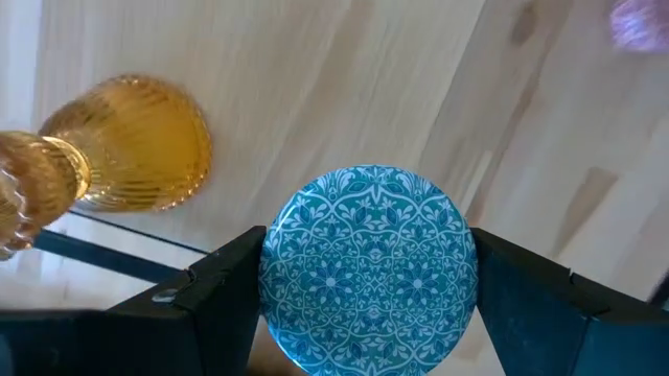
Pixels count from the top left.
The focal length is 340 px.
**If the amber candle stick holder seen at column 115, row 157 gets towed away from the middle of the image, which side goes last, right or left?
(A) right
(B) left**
A

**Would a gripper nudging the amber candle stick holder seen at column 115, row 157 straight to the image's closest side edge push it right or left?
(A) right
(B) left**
B

